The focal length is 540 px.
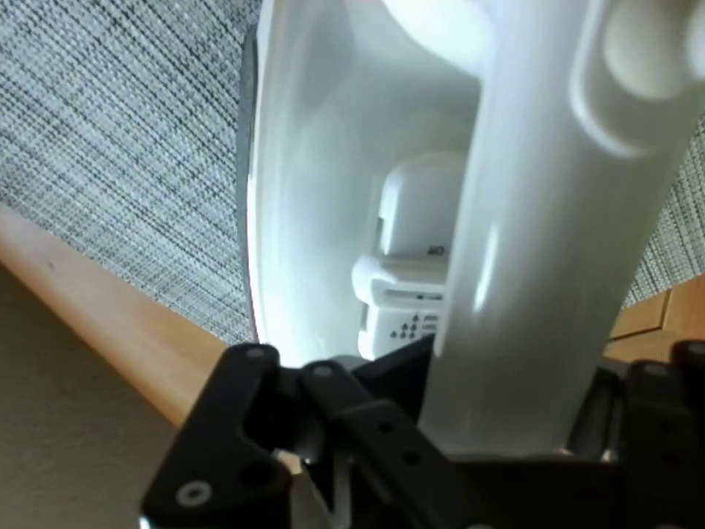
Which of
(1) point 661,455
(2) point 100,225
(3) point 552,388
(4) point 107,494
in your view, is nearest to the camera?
(1) point 661,455

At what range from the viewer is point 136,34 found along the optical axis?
0.641 ft

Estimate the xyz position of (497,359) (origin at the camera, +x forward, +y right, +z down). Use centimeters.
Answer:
(11.2, 3.0, 2.0)

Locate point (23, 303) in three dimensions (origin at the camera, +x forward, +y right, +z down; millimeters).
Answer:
(285, -174, 20)

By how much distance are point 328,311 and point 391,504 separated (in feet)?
0.413

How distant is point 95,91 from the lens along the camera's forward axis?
0.683ft

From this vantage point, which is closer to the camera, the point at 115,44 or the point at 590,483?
the point at 590,483

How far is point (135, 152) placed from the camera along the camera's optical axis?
0.748 feet

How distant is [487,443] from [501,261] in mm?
46

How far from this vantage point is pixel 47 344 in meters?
0.310

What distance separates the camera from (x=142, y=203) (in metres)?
0.246

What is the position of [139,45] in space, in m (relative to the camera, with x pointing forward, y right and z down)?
(0.198, -0.078, -0.080)

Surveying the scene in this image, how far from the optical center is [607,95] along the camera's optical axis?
0.089 m

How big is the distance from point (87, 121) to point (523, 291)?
0.623ft

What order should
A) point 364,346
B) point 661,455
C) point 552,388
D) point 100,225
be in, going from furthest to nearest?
point 100,225 → point 364,346 → point 552,388 → point 661,455

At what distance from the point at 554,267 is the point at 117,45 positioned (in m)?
0.176

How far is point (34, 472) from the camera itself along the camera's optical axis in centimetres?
32.5

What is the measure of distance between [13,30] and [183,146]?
0.069 metres

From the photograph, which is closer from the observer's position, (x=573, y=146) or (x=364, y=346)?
(x=573, y=146)

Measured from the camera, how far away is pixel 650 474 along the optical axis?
8.1cm

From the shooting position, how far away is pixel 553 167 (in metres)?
0.092

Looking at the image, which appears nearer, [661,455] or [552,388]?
[661,455]

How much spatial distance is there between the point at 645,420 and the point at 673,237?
0.232 meters
